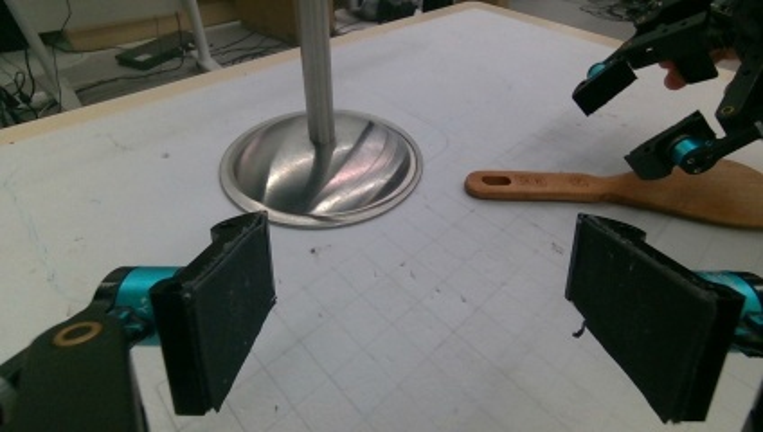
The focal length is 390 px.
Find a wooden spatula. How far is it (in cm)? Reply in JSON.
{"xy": [717, 197], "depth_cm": 26.4}
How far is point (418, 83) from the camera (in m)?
0.398
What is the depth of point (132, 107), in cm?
35.1
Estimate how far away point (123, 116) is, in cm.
33.5
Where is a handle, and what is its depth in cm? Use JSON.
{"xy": [492, 184], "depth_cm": 27.4}
